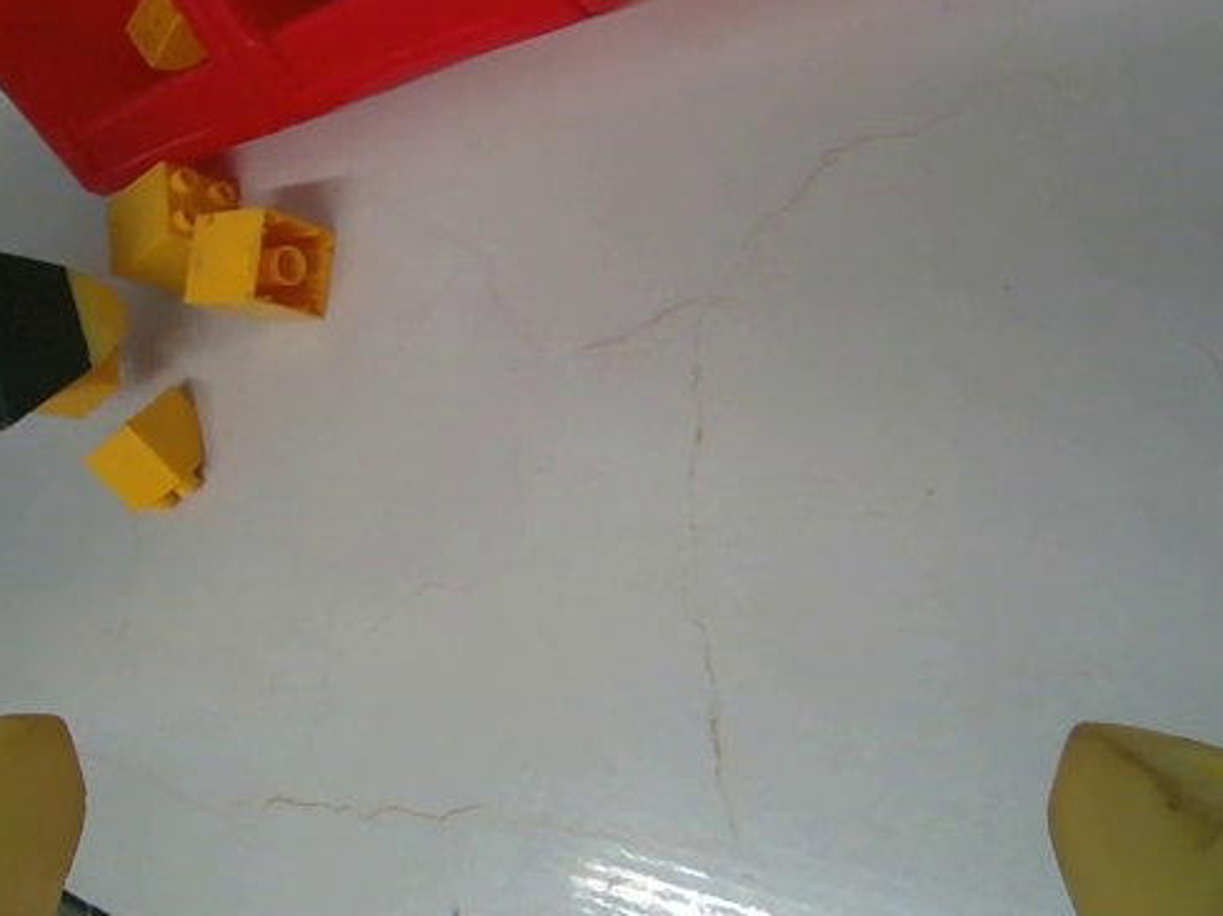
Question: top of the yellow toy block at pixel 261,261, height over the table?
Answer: It reaches 3.2 centimeters.

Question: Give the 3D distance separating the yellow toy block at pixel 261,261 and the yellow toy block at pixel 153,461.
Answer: approx 8.8 centimeters

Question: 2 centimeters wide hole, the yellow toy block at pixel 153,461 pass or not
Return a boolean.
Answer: False

